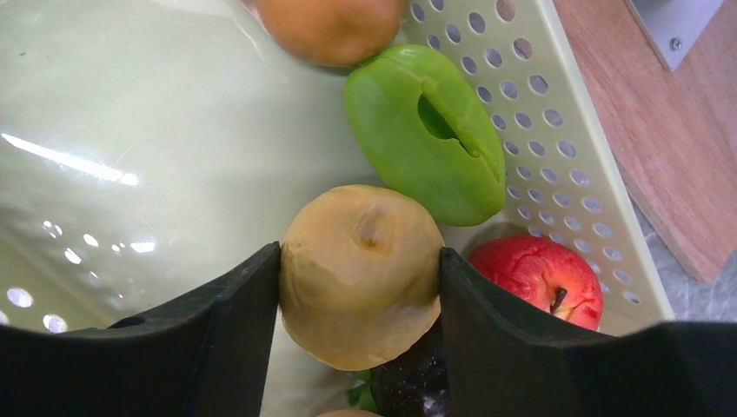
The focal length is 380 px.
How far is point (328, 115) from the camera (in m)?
0.18
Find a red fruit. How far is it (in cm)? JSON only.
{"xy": [530, 265], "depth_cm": 17.2}
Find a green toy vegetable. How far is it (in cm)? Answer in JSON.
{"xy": [418, 117], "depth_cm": 15.3}
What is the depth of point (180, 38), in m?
0.15
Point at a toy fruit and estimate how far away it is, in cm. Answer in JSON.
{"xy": [359, 301], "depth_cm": 12.2}
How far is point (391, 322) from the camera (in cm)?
12.8
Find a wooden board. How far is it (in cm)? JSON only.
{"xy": [667, 112], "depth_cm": 25.1}
